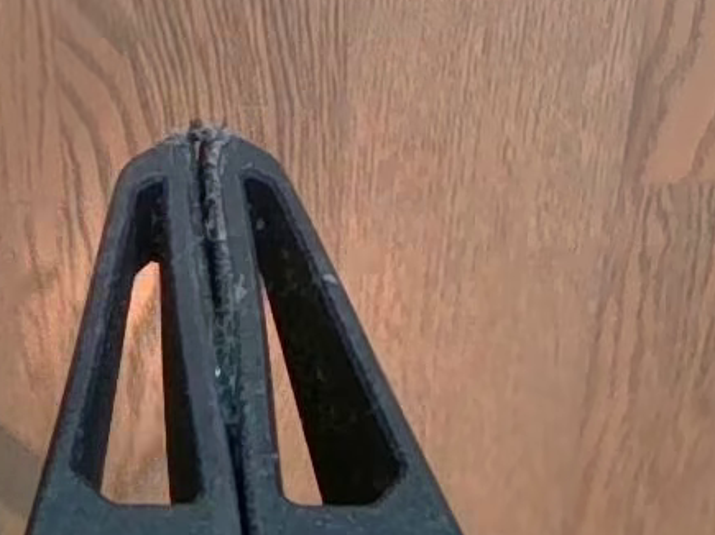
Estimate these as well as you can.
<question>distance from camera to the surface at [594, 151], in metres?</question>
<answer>roughly 0.493 metres</answer>
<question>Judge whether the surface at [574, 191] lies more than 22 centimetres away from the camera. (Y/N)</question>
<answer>Y</answer>
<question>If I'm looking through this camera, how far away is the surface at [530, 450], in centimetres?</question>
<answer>roughly 56.0 centimetres</answer>
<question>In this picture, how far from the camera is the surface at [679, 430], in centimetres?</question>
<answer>roughly 56.6 centimetres</answer>
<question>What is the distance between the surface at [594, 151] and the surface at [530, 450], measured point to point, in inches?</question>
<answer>roughly 6.2 inches</answer>
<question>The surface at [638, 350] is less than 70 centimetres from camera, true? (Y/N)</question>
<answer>Y</answer>
